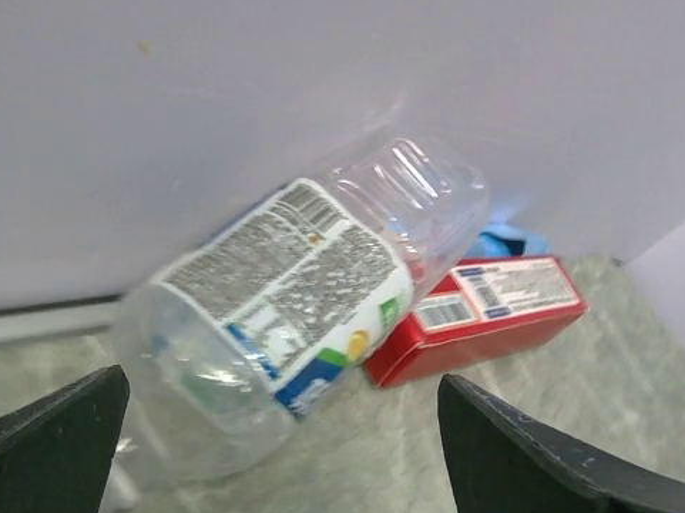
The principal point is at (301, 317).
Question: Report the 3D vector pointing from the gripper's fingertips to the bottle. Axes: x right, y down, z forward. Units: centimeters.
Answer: -1.4, -1.1, 0.9

